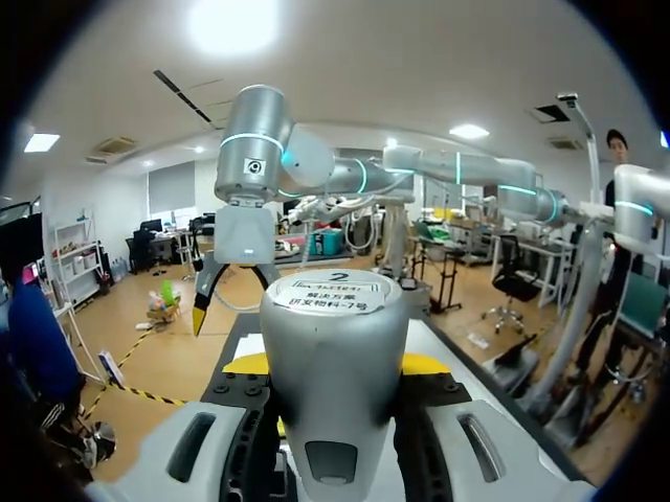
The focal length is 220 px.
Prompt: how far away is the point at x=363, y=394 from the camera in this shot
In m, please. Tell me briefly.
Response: Depth: 0.06m.

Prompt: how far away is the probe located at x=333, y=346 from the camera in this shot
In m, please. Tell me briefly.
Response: Depth: 0.06m.

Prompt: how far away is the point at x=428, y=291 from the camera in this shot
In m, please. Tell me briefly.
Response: Depth: 2.14m.

